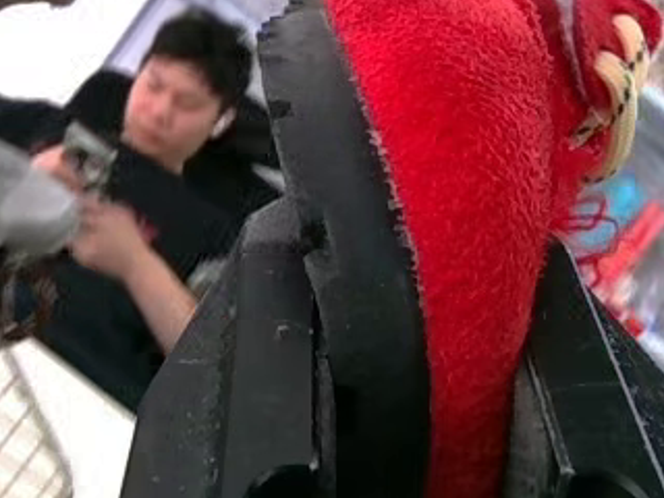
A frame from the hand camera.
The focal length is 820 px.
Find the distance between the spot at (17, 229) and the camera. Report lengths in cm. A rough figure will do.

26 cm, roughly.

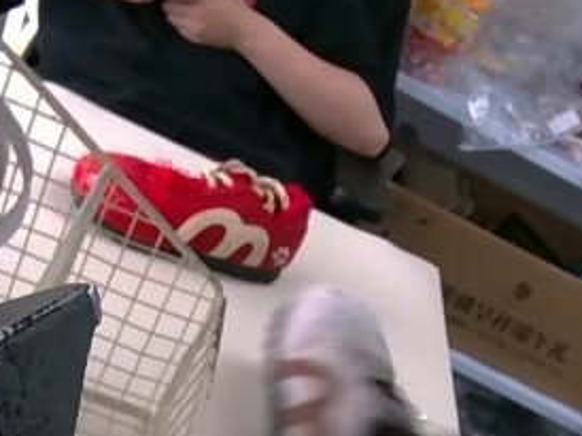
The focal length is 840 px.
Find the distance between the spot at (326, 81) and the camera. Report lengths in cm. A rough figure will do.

117 cm, roughly.

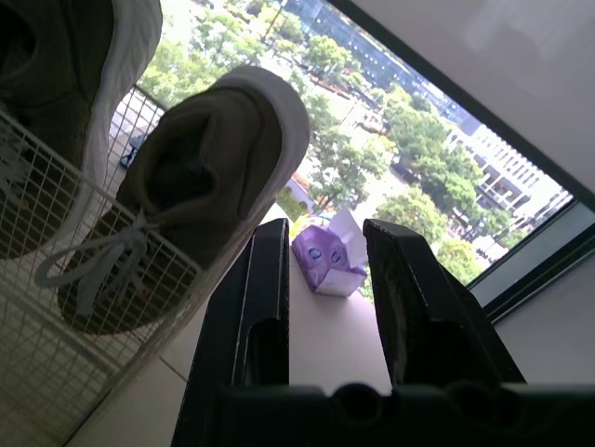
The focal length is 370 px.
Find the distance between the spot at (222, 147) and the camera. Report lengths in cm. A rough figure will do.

21 cm, roughly.

